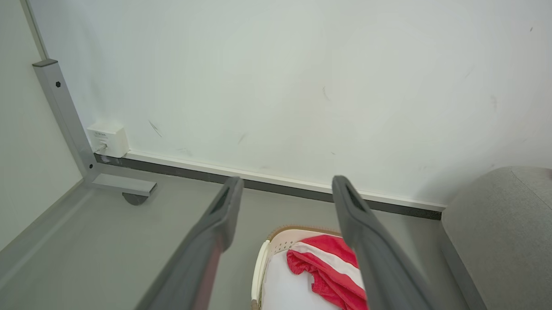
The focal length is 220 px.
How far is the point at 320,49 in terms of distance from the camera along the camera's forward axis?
531mm

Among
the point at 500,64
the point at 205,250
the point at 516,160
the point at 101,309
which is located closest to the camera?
the point at 205,250

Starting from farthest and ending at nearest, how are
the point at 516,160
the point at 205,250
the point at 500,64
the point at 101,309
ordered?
the point at 516,160
the point at 500,64
the point at 101,309
the point at 205,250

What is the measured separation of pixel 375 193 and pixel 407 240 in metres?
0.180

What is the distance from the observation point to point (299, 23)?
1.659 ft

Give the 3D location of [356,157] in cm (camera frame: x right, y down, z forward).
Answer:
(24.9, 0.8, 68.3)

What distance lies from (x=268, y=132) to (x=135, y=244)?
0.463m

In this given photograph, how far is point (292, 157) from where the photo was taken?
2.314 feet

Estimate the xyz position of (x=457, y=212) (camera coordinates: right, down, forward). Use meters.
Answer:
(0.493, 0.155, 0.571)

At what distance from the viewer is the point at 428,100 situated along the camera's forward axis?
0.564m

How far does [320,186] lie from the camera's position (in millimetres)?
750

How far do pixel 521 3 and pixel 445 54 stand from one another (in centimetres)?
16.6

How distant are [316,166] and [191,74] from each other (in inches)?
17.50

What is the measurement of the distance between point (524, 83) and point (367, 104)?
15.10 inches

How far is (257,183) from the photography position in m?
0.776

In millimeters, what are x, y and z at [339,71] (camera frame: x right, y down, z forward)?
(156, -206, 553)

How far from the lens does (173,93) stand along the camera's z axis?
24.75 inches

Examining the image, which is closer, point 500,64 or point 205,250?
point 205,250

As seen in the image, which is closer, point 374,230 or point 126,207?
point 374,230

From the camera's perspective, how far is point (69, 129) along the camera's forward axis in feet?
1.706

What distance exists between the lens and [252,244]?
2.014 feet

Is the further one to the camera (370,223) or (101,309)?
(101,309)

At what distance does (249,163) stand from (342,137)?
30.6cm
